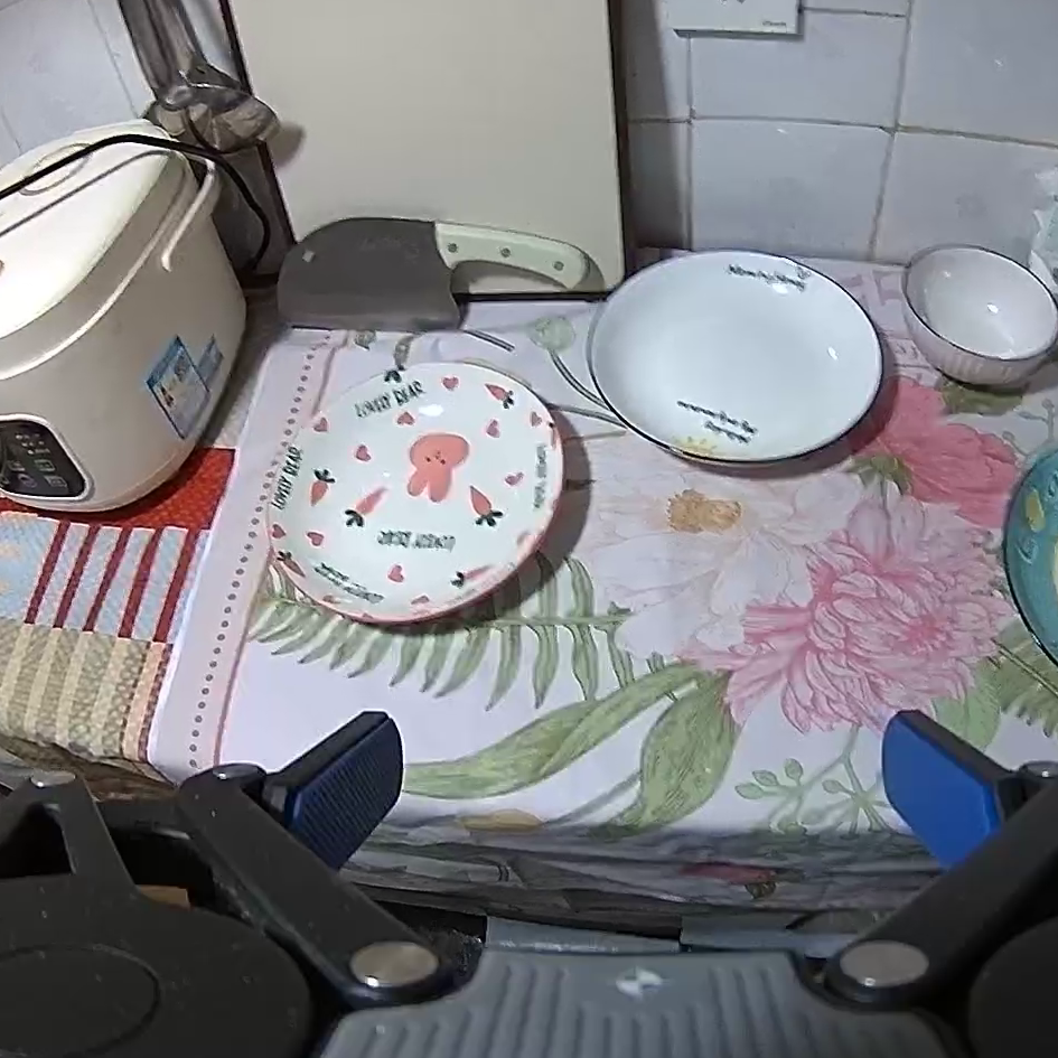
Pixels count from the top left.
Question: Would turning the camera right reduce the error in centring the rice cooker seen at [66, 319]?
Answer: no

Question: Suppose the rice cooker seen at [66, 319] gets packed so it sits right over the cleaver seen at [402, 269]. In the photo, does the rice cooker seen at [66, 319] move left or right?
Answer: right

